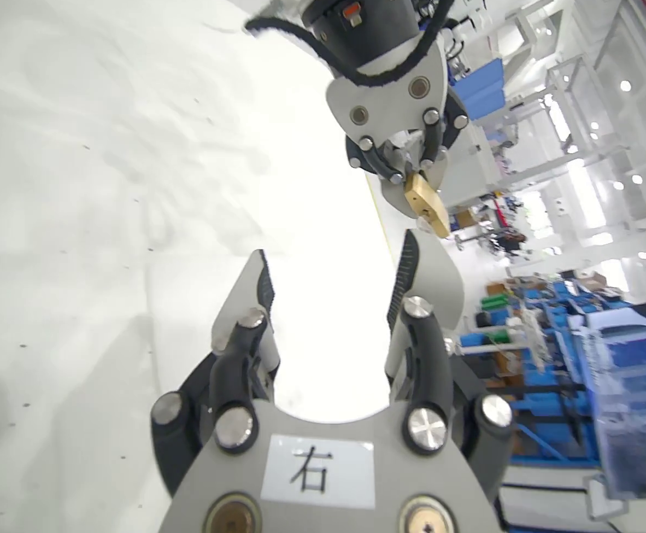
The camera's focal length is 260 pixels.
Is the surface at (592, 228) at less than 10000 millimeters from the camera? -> yes
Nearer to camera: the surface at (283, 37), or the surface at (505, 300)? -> I'd say the surface at (283, 37).
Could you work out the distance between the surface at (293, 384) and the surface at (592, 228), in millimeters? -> roughly 7458 millimeters
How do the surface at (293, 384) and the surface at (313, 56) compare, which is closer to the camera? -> The surface at (293, 384) is the nearer one.
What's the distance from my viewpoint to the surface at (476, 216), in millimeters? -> 3780 millimeters from the camera.
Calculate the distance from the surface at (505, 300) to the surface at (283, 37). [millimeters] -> They're about 5507 millimeters apart.
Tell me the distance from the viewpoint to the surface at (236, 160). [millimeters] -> Roughly 298 millimeters.
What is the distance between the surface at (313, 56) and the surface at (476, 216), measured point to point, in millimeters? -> Approximately 4055 millimeters.
